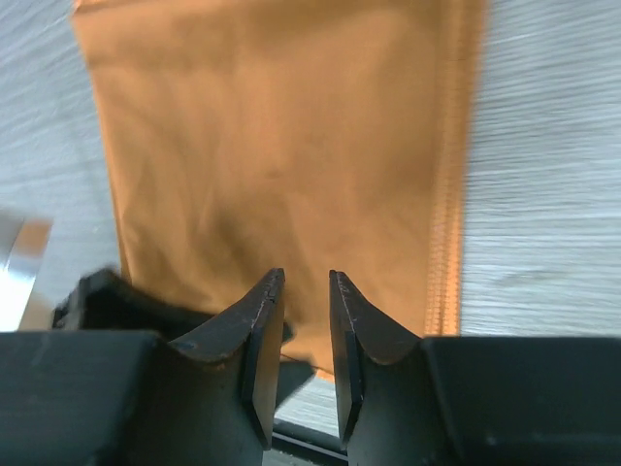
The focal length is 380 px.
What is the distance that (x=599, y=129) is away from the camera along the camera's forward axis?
14.5 cm

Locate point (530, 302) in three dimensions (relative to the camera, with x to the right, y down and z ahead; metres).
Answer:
(0.106, 0.034, 0.183)

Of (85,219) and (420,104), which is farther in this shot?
(85,219)

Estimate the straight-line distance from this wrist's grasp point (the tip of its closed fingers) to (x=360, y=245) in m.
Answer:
0.07

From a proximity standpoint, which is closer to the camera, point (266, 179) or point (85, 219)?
point (266, 179)

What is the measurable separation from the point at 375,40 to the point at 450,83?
3.9cm

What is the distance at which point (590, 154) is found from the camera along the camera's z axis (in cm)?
14.9

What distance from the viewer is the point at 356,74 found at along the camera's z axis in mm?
180

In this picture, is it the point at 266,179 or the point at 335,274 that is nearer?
the point at 335,274

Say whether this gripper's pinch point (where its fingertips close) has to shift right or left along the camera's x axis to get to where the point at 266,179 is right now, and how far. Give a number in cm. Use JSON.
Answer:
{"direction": "left", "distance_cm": 2.5}

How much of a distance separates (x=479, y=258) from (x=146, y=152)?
0.753ft

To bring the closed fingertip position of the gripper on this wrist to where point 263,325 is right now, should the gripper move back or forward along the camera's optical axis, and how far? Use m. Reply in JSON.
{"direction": "back", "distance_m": 0.060}

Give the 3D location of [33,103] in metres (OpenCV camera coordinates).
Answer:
(-0.232, -0.108, 0.314)

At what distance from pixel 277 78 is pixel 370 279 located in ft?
0.40

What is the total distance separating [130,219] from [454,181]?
0.26 meters

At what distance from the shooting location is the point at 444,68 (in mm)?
162

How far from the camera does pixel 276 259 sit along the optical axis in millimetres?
252

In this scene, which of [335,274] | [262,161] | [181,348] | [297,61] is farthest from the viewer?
[262,161]

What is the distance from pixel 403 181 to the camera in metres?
0.19

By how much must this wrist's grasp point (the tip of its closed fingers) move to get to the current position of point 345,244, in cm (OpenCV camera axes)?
(2.2, -1.1, 7.2)

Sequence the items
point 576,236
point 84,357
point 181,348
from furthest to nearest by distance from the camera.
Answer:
point 576,236 > point 181,348 > point 84,357

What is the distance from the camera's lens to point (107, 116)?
0.28m

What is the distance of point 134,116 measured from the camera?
0.26 meters

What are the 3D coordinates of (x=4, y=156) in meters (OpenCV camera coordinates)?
(-0.304, -0.075, 0.371)

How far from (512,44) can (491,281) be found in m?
0.11

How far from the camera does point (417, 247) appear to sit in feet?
0.66

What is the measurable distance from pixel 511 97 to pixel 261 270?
0.18m
